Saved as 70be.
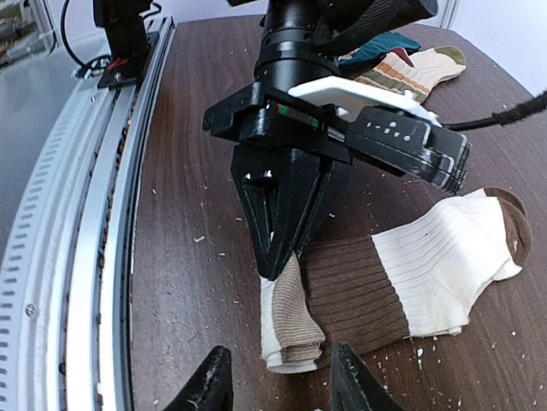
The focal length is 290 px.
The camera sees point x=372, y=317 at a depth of 0.170 m.
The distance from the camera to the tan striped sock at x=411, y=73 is 0.360 m.
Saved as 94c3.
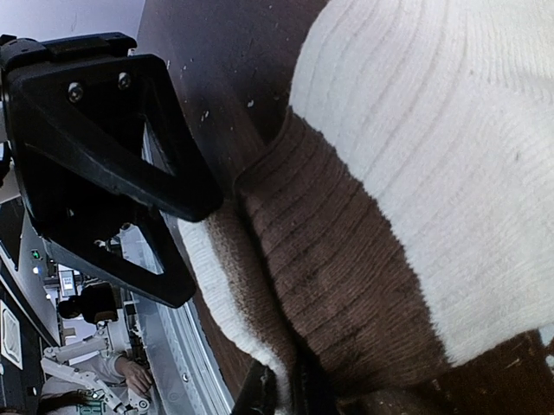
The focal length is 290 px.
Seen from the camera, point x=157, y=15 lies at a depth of 0.292 m.
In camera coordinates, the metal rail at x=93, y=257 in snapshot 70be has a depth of 0.192 m.
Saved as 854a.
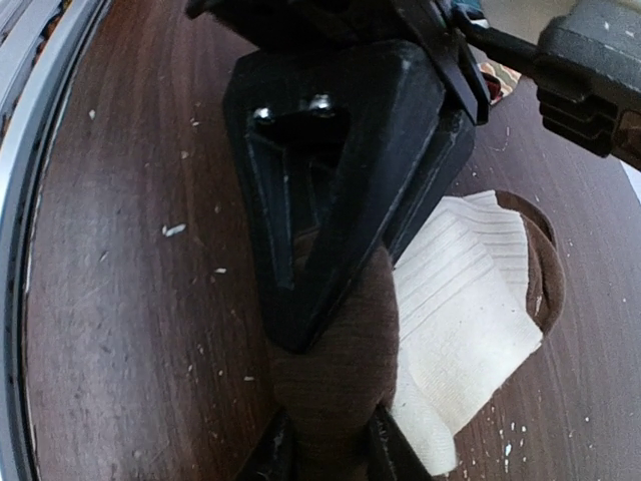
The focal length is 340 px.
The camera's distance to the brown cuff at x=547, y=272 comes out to 0.168 m.
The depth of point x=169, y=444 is 0.082 m.
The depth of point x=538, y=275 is 0.162 m.
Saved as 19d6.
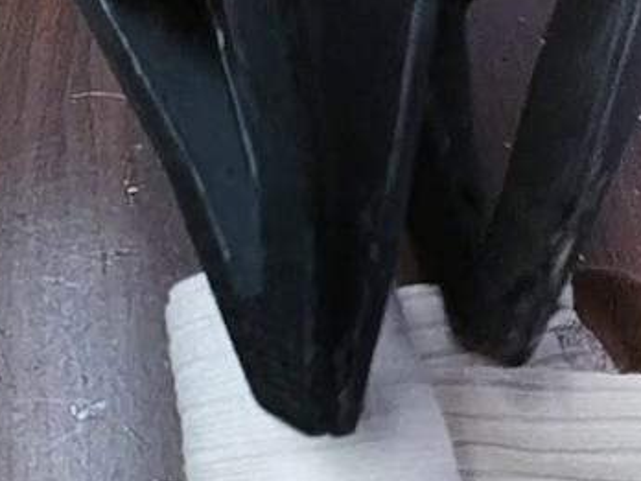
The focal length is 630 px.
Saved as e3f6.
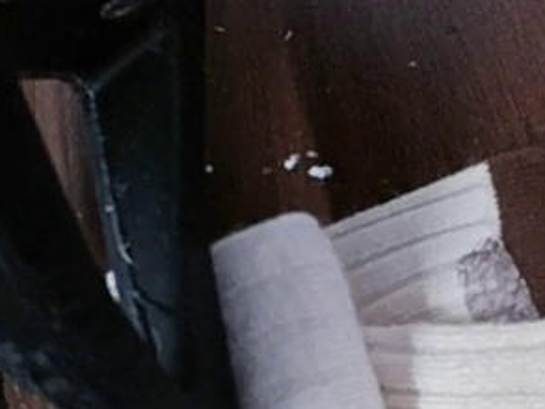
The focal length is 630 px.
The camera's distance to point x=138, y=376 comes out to 0.061 m.
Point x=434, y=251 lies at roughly 0.096 m from the camera.
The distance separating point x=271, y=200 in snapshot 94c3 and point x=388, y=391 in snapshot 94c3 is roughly 0.067 m.
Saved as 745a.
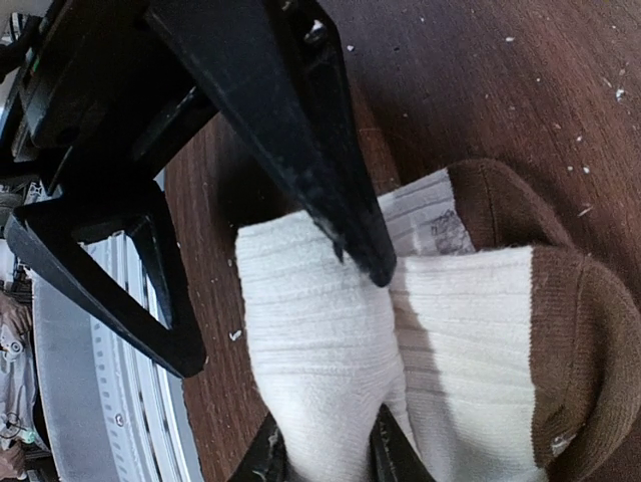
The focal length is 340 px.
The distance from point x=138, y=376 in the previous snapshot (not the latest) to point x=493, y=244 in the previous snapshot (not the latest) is 0.056 m.
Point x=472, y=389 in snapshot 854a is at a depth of 0.112 m.
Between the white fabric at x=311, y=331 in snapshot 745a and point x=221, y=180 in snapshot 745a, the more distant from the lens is point x=221, y=180 in snapshot 745a.
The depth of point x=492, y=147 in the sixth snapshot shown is 0.090 m.
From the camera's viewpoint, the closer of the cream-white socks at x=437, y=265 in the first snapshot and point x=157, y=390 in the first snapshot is point x=157, y=390 in the first snapshot.
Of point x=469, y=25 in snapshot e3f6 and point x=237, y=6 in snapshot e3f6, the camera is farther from point x=237, y=6 in snapshot e3f6.
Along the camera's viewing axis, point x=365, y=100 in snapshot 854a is 0.071 m out.
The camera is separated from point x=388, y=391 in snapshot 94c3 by 0.064 m.
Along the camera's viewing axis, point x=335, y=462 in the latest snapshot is 0.065 m out.
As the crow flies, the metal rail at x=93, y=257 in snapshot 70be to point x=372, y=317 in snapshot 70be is 0.206 m.
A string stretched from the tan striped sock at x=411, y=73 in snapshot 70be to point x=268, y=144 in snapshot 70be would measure 0.329 m.
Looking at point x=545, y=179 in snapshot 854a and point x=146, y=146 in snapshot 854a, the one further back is point x=545, y=179 in snapshot 854a.
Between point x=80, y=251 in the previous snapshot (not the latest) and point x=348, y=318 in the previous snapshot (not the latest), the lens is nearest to point x=80, y=251 in the previous snapshot (not the latest).
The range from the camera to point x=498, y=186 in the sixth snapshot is 0.081 m.
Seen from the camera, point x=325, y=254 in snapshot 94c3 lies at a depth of 0.079 m.
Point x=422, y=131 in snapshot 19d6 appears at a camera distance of 0.100 m.
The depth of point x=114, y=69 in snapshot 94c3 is 0.091 m.
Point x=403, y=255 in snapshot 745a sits 0.093 m from the camera.
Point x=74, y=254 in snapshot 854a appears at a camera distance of 0.091 m.
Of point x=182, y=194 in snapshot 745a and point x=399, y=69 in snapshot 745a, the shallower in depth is point x=399, y=69 in snapshot 745a.
